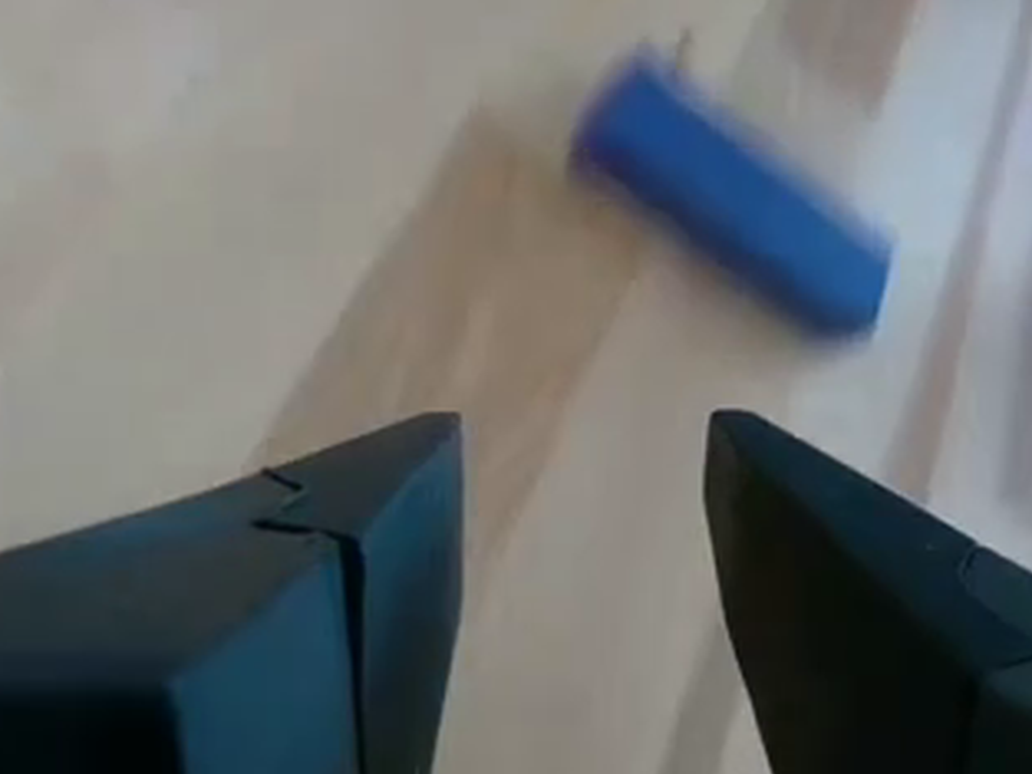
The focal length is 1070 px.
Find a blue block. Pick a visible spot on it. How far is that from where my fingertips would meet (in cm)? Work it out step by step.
Where the fingertips would meet: pixel (587, 465), depth ≈ 11.0 cm
Blue block: pixel (670, 149), depth ≈ 21.7 cm
Ahead = object depth − fingertip depth = 21.7 − 11.0 = 10.7 cm
Right of the fingertips ≈ 2.7 cm
Down from the fingertips ≈ -4.5 cm
Total distance = √(ahead² + right² + down²) = √(10.7² + 2.7² + (-4.5)²) = 11.9 cm
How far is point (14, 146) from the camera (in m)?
0.168
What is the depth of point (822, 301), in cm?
22.6
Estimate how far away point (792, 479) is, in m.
0.086
